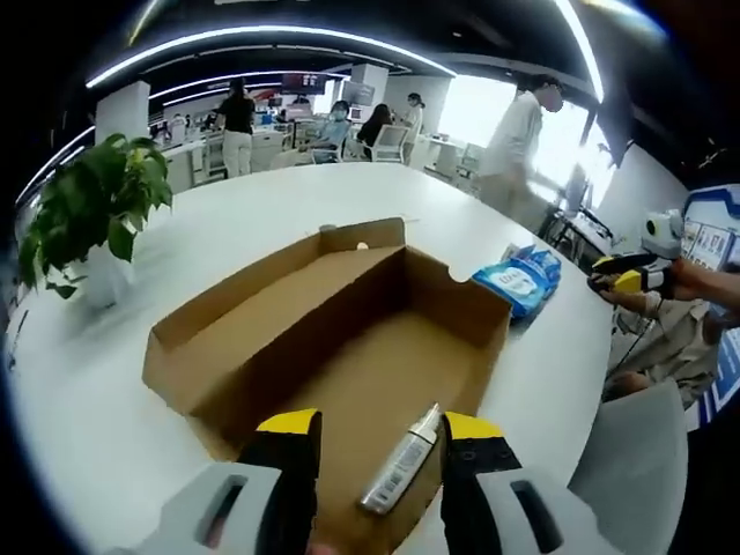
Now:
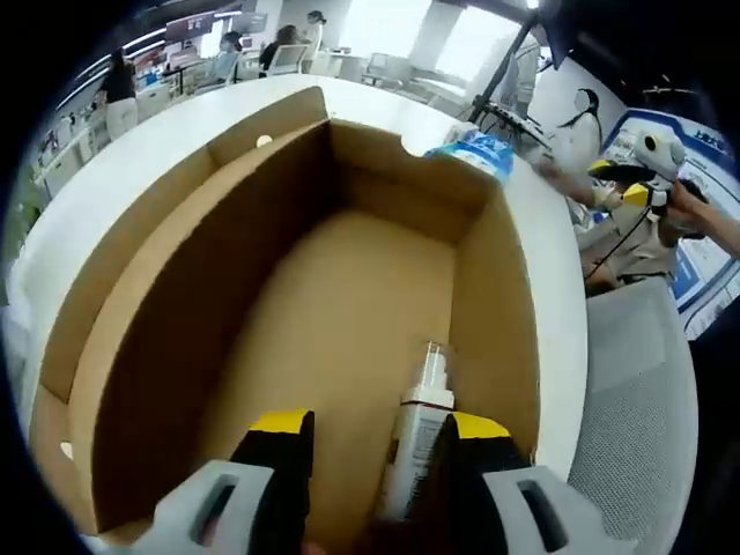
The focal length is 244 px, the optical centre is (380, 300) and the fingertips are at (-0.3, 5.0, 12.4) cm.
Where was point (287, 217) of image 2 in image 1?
[367, 309]
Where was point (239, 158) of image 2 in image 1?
[342, 253]
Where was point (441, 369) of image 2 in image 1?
[436, 419]
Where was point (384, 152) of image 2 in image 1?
[437, 275]
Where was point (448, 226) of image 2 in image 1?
[474, 331]
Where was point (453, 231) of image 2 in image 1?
[479, 336]
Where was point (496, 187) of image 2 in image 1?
[509, 308]
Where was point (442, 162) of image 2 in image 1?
[474, 287]
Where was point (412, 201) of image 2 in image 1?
[452, 312]
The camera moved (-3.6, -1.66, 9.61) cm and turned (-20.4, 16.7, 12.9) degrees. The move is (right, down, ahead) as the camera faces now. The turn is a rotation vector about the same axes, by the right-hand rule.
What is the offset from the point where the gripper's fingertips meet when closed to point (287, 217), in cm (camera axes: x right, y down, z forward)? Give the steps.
In image 1: (367, 309)
Lens distortion: too large to triangulate
Estimated depth ≈ 15.9 cm
Right of the camera ≈ -6.7 cm
Down from the camera ≈ -6.0 cm
From the fingertips = (right, down, depth) - fingertips = (-6.7, -6.0, 15.9) - (-0.3, 5.0, 12.4) = (-6.4, -11.0, 3.5) cm
Between the fingers? no
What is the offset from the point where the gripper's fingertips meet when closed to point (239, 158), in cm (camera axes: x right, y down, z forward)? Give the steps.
In image 1: (342, 253)
Lens distortion: too large to triangulate
Estimated depth ≈ 17.1 cm
Right of the camera ≈ -13.2 cm
Down from the camera ≈ -13.3 cm
From the fingertips = (right, down, depth) - fingertips = (-13.2, -13.3, 17.1) - (-0.3, 5.0, 12.4) = (-12.9, -18.3, 4.7) cm
Between the fingers? no
